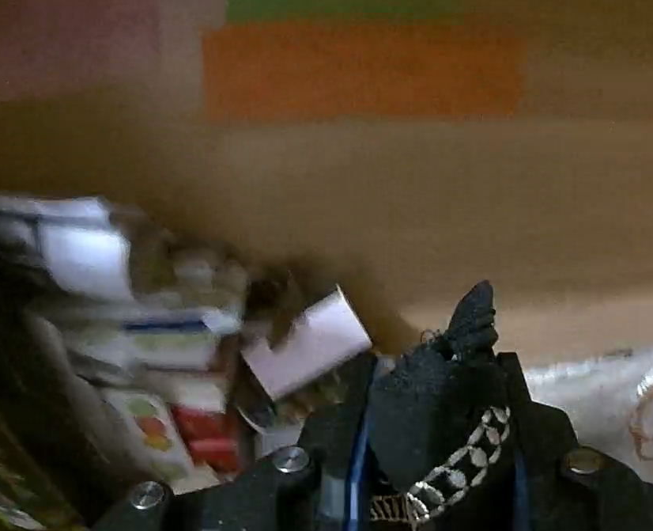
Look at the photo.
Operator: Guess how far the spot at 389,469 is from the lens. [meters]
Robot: roughly 0.084 m
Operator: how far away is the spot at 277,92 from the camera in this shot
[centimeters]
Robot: roughly 28.9 cm
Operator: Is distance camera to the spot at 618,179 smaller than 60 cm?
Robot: yes
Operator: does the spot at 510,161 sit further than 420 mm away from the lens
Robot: no
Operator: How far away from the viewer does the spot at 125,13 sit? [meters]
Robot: roughly 0.258 m
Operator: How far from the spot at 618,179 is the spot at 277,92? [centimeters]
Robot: roughly 26.5 cm
